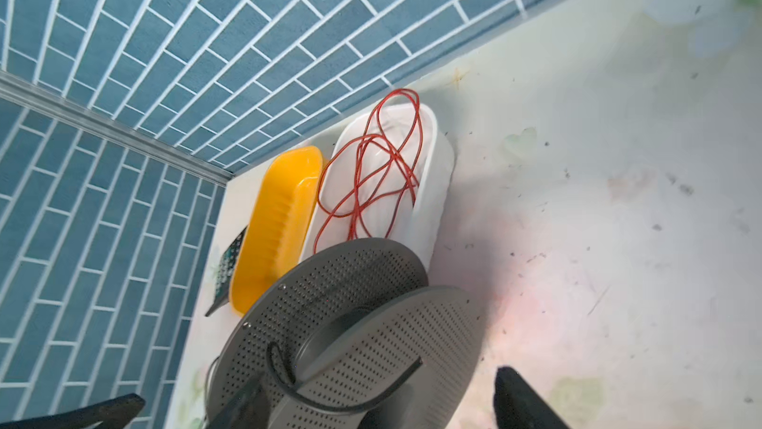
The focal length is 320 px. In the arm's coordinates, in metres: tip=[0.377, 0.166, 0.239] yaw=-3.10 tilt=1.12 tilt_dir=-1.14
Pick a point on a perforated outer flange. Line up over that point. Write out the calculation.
Perforated outer flange: pixel (359, 273)
Where the gripper would land: (552, 391)
Error right in the image ≈ -0.090 m
Error up in the image ≈ 0.074 m
Image right, in the arm's axes = (cos(yaw), sin(yaw)) = (cos(-3.10), sin(-3.10)) = (-0.999, -0.042)
Image up, in the arm's axes = (-sin(yaw), cos(yaw)) = (0.042, -0.999)
Move = error right · image right + error up · image up = -0.090 · (-0.999, -0.042) + 0.074 · (0.042, -0.999) = (0.093, -0.070) m
Target = tip + move = (0.377, 0.166) + (0.093, -0.070) = (0.470, 0.096) m
Distance to move = √(0.093² + (-0.070)²) = 0.116 m
Lined up to begin with (within 0.02 m)? 0.116 ≥ 0.02, so no
